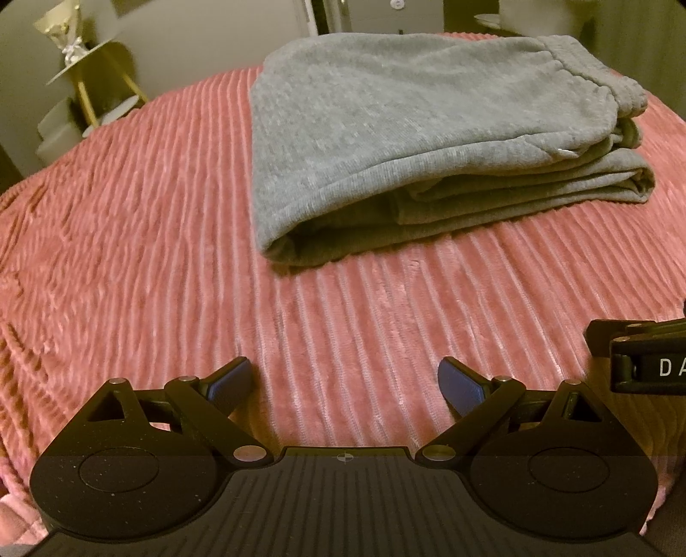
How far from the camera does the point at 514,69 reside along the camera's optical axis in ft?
0.664

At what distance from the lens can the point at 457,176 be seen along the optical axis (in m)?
0.156

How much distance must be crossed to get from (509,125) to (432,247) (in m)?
0.085

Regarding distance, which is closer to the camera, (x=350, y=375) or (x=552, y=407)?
(x=552, y=407)

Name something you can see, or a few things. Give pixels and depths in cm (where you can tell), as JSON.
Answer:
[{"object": "small tiered side table", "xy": [94, 89]}, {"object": "pink ribbed bedspread", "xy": [141, 239], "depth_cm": 23.0}]

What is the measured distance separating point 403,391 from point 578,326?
0.108m

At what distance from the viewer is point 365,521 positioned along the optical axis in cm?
4.2

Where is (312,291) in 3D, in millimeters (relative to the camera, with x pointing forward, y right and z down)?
(182, -18, 4)

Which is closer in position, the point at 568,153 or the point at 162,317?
the point at 568,153

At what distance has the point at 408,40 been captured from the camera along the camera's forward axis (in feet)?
0.768

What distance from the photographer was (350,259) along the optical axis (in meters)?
0.188

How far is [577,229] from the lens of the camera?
171mm

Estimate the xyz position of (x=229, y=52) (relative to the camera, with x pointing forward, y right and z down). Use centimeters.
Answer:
(131.4, -61.9, -125.9)

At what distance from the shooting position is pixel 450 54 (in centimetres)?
22.1

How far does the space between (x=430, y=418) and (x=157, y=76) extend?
6.691 ft

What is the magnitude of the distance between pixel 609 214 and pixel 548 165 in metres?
0.081

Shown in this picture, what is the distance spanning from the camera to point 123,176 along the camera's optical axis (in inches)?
11.83

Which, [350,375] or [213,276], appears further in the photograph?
[213,276]
